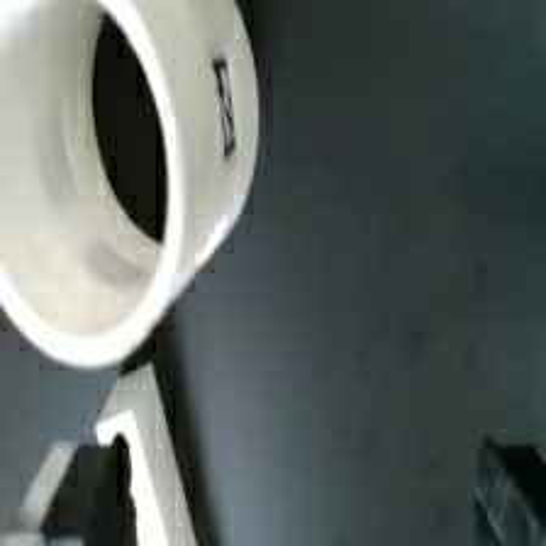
**Question:** Between the spot at <120, 101> and the spot at <181, 269>, what's the distance? Give it in centimeters.
**Answer:** Around 11.0 cm.

**Question:** the spot at <525, 181> vs the spot at <10, 286>, which is further away
**Answer:** The spot at <525, 181>.

**Question:** What is the distance between the spot at <10, 286> and the spot at <398, 364>, measured point to point? Give it in centimeters.
**Answer:** Around 18.4 cm.

**Question:** What's the depth of the spot at <181, 269> in this frame? Give it in centimeters.
**Answer:** Around 11.2 cm.

